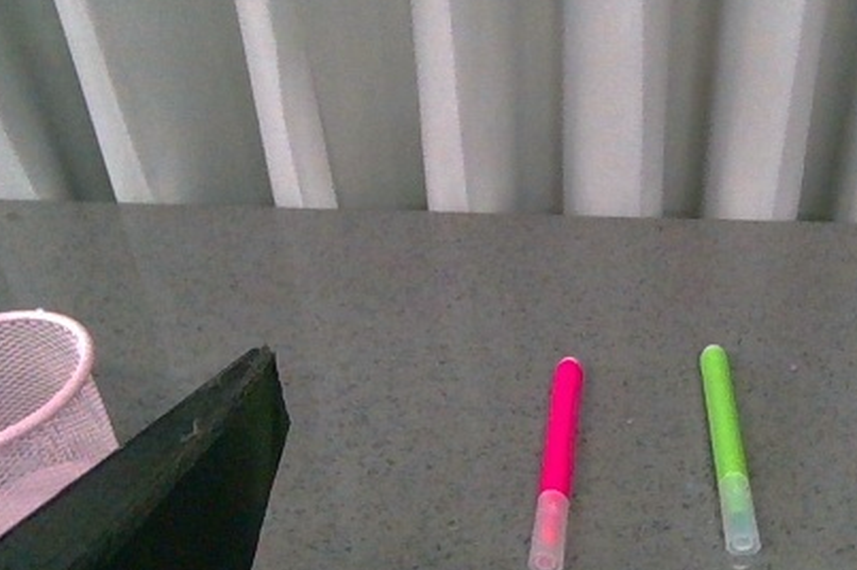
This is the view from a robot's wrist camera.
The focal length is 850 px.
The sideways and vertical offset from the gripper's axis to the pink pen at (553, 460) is 0.7 centimeters left and 25.9 centimeters down.
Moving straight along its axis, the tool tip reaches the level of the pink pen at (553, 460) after 22.1 centimeters.
